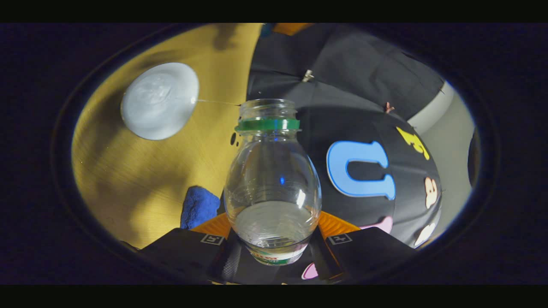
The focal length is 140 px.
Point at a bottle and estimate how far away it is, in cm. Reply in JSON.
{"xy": [272, 191], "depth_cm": 7.4}
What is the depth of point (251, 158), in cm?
7.7
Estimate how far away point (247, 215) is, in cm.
7.5
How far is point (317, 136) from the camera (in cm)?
47.1
